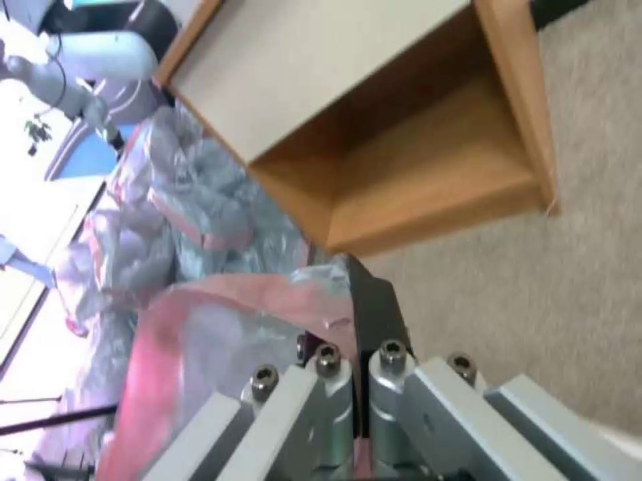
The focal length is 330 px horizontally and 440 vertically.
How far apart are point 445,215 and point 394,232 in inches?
3.60

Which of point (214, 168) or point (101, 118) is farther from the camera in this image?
point (101, 118)

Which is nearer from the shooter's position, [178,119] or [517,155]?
[517,155]

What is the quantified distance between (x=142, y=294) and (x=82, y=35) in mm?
838

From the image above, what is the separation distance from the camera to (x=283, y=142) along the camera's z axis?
62.8 centimetres

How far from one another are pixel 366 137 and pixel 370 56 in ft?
1.090

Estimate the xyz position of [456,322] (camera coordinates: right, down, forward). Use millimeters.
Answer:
(205, 95, 493)

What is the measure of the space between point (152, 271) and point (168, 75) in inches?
19.46

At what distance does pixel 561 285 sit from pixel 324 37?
38.3 centimetres

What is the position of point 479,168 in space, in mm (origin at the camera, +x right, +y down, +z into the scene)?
(238, -81, 488)

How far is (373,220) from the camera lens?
23.73 inches

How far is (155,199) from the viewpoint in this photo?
0.831m

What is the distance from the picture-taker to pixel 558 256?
0.436 metres

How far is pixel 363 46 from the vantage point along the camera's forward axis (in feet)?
1.249

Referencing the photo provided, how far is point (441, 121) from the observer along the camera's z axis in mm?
582

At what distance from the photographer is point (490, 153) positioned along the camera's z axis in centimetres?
48.6

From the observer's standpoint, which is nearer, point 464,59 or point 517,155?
point 517,155

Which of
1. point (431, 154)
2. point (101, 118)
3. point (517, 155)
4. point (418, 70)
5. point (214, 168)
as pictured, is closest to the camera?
point (517, 155)

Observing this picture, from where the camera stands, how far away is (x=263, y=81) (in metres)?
0.436

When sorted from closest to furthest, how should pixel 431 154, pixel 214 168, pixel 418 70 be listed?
pixel 431 154 → pixel 418 70 → pixel 214 168

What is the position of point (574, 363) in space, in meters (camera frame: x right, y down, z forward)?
(0.298, 0.109, 0.378)

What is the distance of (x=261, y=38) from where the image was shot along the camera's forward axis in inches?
15.47

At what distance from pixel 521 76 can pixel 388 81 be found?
0.373 m
